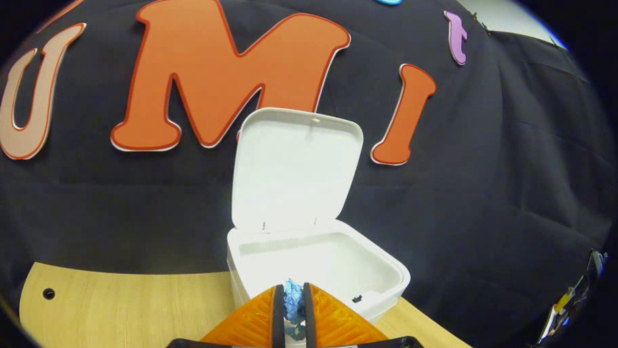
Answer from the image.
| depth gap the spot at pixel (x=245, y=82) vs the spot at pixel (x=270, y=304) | 19.8 centimetres |
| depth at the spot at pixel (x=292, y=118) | 27.0 centimetres |
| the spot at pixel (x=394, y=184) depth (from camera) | 54.5 centimetres |
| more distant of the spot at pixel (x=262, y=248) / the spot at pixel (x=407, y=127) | The spot at pixel (x=407, y=127) |
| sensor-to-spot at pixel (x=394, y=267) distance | 24.9 centimetres |
